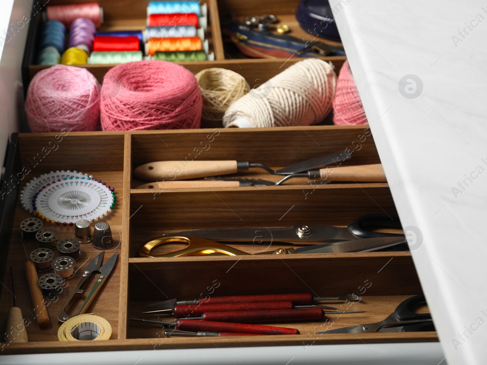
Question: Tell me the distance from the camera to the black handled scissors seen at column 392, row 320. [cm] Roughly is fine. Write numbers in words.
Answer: Sixty-four centimetres

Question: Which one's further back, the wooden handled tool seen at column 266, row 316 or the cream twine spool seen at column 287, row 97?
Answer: The cream twine spool

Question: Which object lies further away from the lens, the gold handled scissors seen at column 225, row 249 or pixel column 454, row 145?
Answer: The gold handled scissors seen at column 225, row 249

